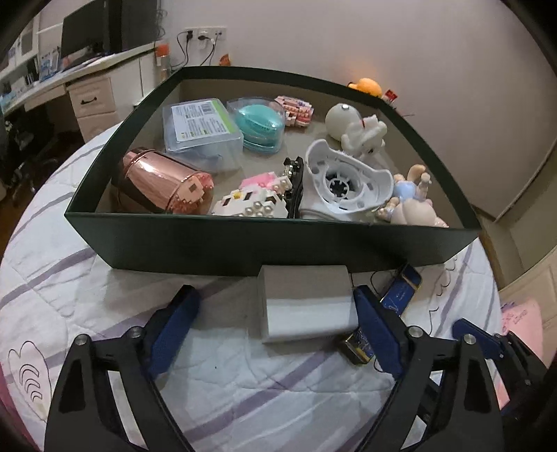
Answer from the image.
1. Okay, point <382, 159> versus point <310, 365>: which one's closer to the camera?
point <310, 365>
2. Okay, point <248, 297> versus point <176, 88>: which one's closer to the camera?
point <248, 297>
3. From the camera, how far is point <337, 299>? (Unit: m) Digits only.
0.103
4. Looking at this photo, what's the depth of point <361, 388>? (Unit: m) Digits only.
0.091
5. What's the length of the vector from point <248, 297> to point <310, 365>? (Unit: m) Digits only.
0.052
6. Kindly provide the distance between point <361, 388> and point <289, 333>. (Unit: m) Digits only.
0.062
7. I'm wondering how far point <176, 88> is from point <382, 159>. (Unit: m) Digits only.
0.263
